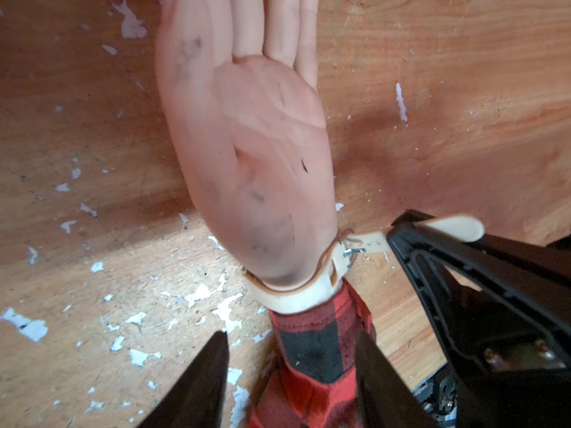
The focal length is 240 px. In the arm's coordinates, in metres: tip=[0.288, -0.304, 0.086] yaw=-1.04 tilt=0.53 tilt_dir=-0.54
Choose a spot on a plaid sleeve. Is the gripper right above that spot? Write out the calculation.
Plaid sleeve: at (296, 406)
Going straight down, the gripper lands at: (241, 268)
Gap right in the image ≈ 0.024 m
Gap up in the image ≈ -0.087 m
Image right, in the arm's axes = (cos(yaw), sin(yaw)) = (cos(-1.04), sin(-1.04)) = (0.506, -0.862)
Image up, in the arm's axes = (-sin(yaw), cos(yaw)) = (0.862, 0.506)
Move = gap right * image right + gap up * image up = 0.024 * (0.506, -0.862) + (-0.087) * (0.862, 0.506) = (-0.063, -0.065) m
Goal = tip + move = (0.288, -0.304) + (-0.063, -0.065) = (0.225, -0.369) m
Distance to move = sqrt((-0.063)^2 + (-0.065)^2) = 0.091 m
Lined up (within 0.02 m)? 0.091 >= 0.02, so no
